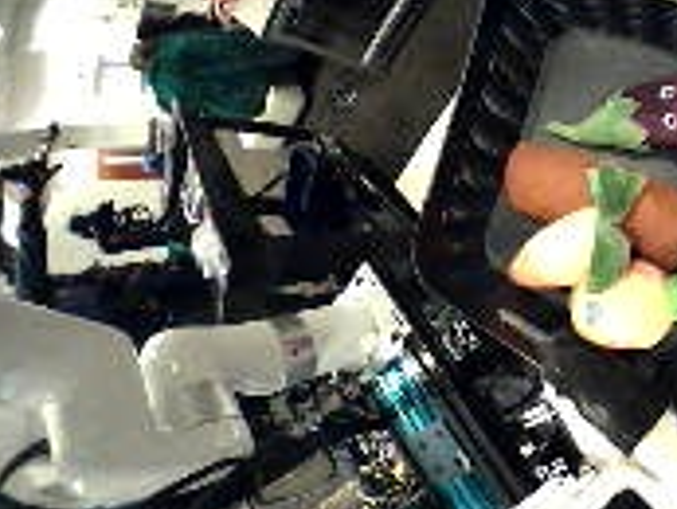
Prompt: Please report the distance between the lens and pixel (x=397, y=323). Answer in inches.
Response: 16.4in

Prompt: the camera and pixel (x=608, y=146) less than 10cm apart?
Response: No

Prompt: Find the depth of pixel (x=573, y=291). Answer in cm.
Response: 22.3cm

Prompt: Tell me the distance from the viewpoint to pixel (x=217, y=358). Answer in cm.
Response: 30.4cm

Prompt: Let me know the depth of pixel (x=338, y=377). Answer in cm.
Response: 49.1cm

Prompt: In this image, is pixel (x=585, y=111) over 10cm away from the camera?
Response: Yes

